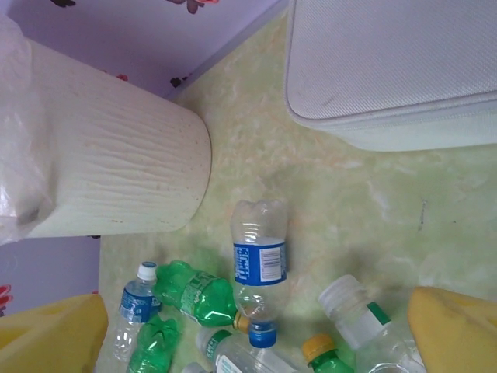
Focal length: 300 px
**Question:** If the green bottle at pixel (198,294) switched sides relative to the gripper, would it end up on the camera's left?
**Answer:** no

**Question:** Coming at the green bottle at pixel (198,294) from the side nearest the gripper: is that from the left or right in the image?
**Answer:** right

